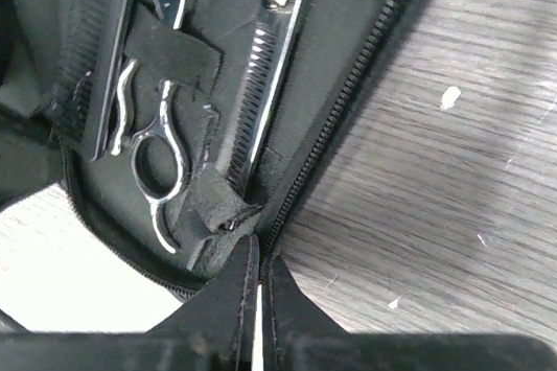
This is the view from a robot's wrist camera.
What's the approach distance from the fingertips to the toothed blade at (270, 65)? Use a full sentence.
Only counting the approach direction, the toothed blade at (270, 65) is forward of the fingertip plane by 31 mm.
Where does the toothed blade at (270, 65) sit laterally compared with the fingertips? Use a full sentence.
To line the gripper up with the toothed blade at (270, 65), it needs to move 3 mm to the right.
